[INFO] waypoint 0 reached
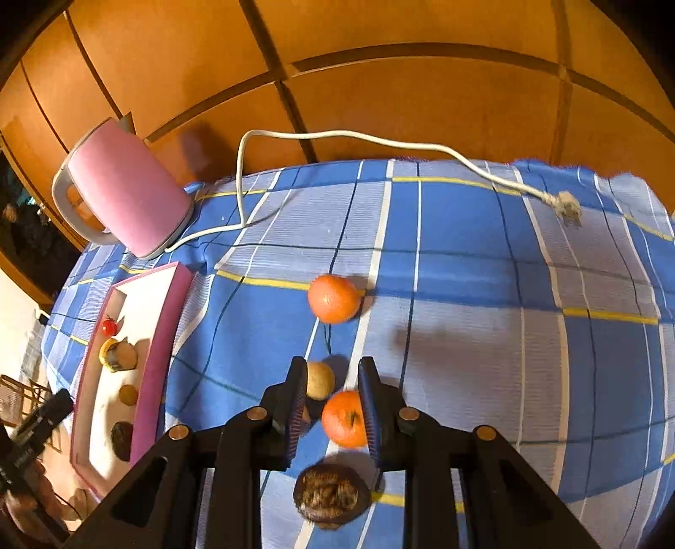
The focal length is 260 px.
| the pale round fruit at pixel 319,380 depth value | 6.7 inches |
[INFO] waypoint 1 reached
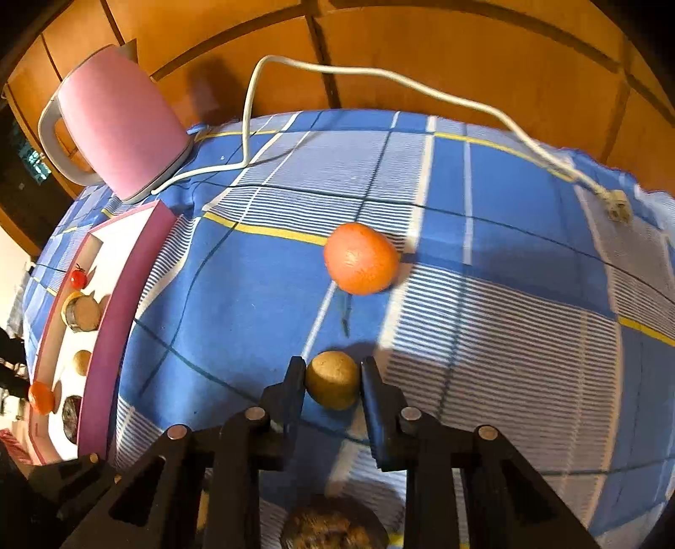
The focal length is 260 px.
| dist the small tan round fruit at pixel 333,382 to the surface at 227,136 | 13.4 inches |
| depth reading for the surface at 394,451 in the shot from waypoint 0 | 2.5 inches |
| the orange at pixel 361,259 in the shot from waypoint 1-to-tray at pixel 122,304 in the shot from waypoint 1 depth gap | 1.2 inches |
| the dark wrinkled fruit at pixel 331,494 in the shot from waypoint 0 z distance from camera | 4.7 inches |
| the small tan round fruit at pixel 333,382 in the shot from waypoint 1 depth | 4.2 inches |
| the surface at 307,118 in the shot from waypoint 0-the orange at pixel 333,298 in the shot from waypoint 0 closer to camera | the orange at pixel 333,298 in the shot from waypoint 0 |
